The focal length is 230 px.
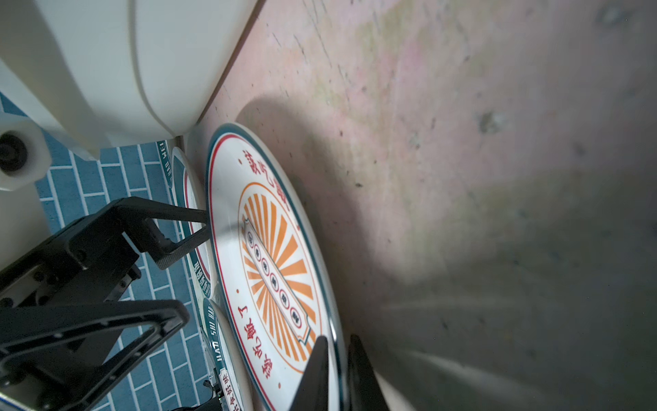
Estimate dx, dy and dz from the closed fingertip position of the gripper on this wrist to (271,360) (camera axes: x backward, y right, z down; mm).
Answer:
(-76, -45, 51)

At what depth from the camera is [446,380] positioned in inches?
2.71

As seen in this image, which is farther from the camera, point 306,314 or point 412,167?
point 306,314

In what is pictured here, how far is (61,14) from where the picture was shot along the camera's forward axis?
75mm

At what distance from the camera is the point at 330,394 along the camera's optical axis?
7.6cm

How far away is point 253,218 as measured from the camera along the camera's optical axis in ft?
0.509

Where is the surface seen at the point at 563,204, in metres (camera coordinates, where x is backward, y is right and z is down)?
(-0.043, 0.043, -0.002)

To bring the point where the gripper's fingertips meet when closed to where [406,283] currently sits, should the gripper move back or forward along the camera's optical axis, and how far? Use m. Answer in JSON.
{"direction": "back", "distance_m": 0.020}

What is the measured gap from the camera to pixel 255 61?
0.121 meters

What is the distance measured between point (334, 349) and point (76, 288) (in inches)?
6.66

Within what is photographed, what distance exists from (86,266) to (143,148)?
601 mm

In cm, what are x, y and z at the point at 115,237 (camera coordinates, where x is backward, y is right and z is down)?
(-17.4, -16.4, 1.7)

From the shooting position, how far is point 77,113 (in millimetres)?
127

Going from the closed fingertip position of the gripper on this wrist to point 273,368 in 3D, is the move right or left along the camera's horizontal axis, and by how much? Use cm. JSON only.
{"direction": "left", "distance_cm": 4.2}

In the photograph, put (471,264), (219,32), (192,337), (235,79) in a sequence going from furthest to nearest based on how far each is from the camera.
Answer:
(192,337) → (235,79) → (219,32) → (471,264)

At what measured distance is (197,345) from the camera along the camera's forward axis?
66.6cm

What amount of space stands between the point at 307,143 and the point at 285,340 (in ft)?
0.394

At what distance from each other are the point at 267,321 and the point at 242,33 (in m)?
0.174

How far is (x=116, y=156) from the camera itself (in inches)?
22.49

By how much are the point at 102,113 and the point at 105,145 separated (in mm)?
62

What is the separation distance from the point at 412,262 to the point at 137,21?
0.128 meters

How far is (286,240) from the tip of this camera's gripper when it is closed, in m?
0.054

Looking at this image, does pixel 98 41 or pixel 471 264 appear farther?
pixel 98 41

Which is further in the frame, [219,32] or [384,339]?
[219,32]

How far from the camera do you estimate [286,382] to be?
0.497 ft

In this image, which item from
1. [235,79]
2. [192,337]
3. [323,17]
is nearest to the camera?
[323,17]

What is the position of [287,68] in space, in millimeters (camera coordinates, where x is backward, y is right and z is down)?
(-100, -20, -59)
